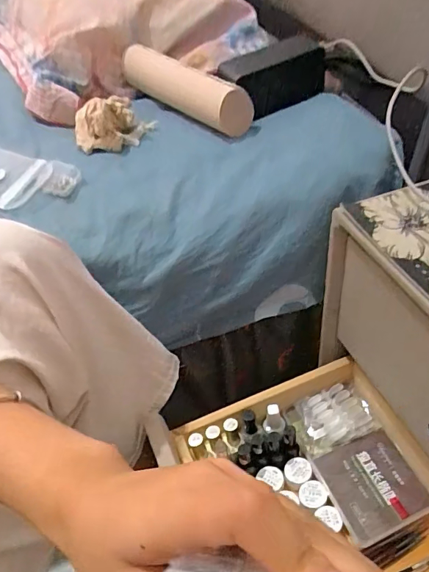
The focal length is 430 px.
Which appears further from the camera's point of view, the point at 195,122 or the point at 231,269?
the point at 195,122

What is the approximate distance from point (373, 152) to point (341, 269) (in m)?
0.163

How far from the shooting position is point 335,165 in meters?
0.507

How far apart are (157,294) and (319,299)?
0.201 m

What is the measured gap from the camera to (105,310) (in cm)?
43.8

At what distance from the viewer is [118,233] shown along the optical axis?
1.557 ft

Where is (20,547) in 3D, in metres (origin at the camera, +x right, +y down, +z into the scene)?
(-0.160, 0.217, 0.342)

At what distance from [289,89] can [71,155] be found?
0.955ft

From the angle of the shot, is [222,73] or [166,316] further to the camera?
[222,73]

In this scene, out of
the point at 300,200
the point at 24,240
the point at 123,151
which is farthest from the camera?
the point at 123,151

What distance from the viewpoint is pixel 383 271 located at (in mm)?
377

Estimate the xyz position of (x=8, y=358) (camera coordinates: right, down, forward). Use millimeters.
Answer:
(-145, 57, 334)

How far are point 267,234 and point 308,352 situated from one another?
6.86 inches

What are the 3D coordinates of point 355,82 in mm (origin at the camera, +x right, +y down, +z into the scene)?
(195, -257, 628)

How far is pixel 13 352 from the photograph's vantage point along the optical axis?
1.111 ft

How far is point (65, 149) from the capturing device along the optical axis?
1.863ft

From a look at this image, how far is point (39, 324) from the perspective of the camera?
36.4cm

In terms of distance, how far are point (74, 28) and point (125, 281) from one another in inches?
13.10

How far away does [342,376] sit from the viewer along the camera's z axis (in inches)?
20.88

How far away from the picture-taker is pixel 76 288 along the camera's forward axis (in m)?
0.413

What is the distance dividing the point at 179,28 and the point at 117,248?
0.399 metres

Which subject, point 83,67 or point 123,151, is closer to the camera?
point 123,151

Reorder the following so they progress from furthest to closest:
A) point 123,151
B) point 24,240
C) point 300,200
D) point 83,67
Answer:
point 83,67
point 123,151
point 300,200
point 24,240
